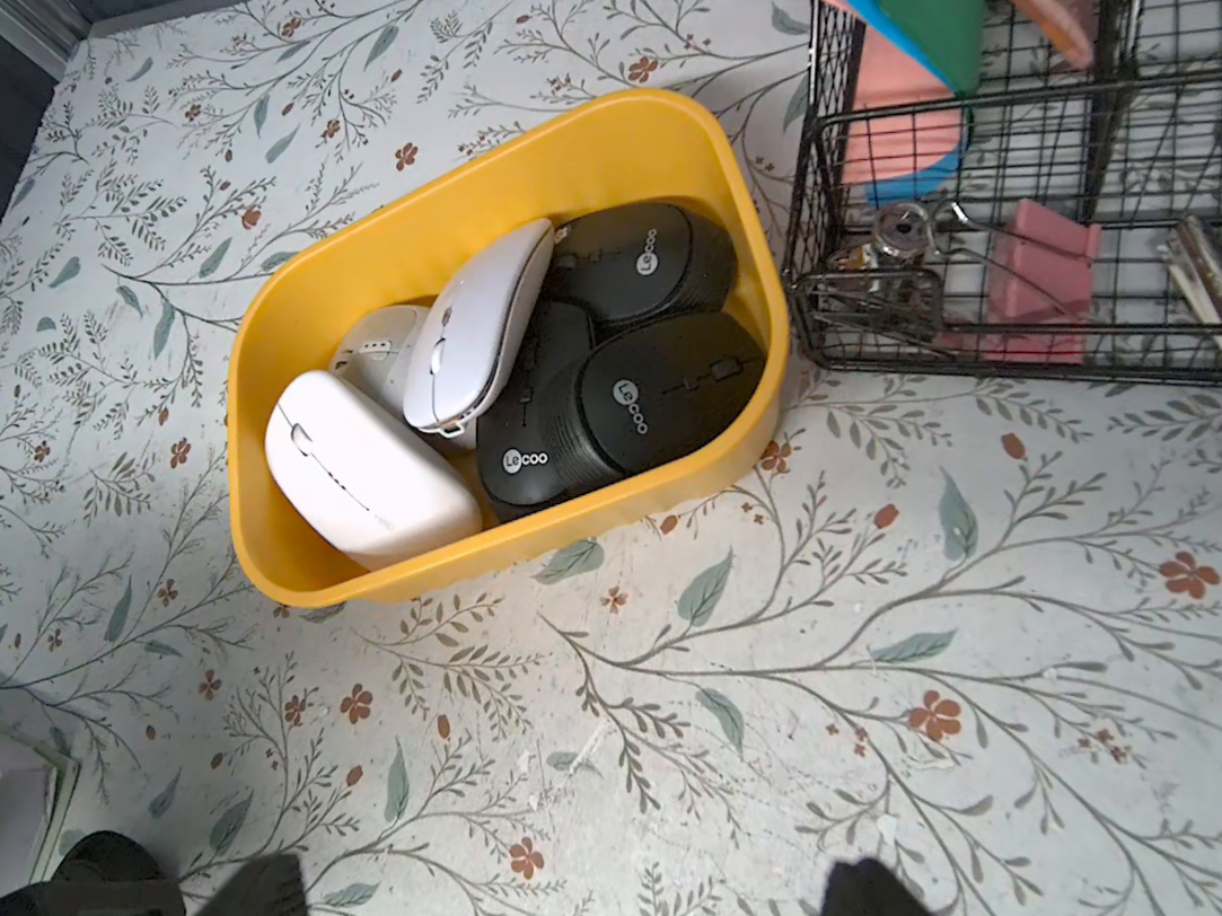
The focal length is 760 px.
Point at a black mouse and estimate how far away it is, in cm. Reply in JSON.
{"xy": [524, 485], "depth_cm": 31.7}
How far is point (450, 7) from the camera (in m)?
0.486
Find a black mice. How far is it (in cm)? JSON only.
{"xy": [643, 260], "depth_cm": 32.9}
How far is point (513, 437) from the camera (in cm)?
32.1
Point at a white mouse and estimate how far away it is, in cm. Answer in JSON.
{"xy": [471, 329], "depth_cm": 30.9}
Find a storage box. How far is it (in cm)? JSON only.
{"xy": [636, 147], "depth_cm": 33.4}
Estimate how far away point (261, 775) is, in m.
0.367
